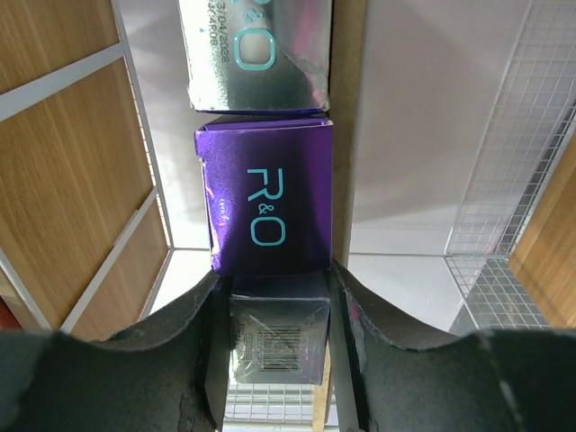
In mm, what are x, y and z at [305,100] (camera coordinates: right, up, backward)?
(5, 32, -97)

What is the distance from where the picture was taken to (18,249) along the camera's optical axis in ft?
0.591

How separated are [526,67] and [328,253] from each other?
1.023 feet

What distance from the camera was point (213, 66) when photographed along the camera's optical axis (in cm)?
9.3

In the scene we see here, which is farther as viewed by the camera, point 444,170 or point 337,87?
point 444,170

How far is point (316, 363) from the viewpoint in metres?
0.130

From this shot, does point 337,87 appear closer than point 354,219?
Yes

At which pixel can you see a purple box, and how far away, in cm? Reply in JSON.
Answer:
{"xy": [265, 207], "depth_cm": 10.8}

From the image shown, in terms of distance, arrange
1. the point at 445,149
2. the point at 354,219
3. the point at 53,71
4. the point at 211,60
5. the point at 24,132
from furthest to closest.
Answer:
1. the point at 354,219
2. the point at 445,149
3. the point at 53,71
4. the point at 24,132
5. the point at 211,60

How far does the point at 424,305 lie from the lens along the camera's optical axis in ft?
1.789

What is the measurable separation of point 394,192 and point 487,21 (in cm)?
17.8

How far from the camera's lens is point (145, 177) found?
341mm

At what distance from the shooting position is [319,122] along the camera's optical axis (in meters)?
0.099

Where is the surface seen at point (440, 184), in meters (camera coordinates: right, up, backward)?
(0.170, 0.036, -0.387)

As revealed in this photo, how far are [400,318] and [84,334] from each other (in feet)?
0.775

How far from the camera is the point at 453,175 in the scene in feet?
1.243

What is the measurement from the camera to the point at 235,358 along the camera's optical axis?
130 millimetres

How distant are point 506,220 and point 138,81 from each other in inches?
16.80
